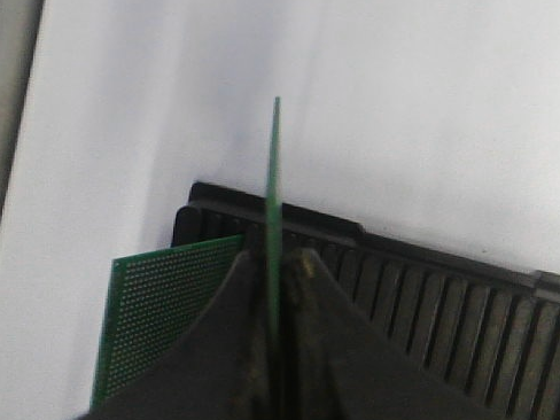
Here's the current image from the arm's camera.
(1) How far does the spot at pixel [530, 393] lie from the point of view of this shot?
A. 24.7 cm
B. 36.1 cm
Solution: A
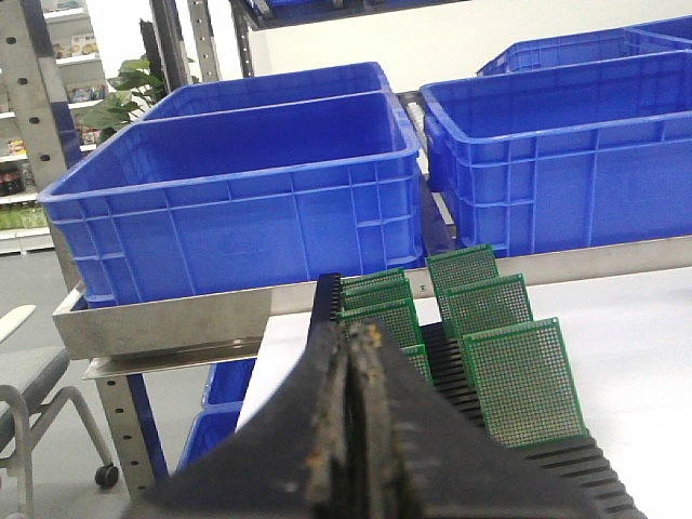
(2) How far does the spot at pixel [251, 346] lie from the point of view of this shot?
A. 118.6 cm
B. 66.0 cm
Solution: B
